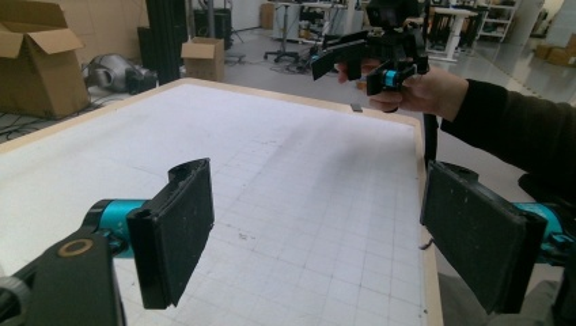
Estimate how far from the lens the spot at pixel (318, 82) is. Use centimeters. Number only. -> 302
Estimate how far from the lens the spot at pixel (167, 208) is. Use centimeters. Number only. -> 7
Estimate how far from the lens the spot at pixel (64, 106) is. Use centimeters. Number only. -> 191
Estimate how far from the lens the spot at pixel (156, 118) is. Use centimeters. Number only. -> 49
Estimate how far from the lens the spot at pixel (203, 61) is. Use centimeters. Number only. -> 256
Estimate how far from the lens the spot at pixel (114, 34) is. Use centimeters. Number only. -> 275
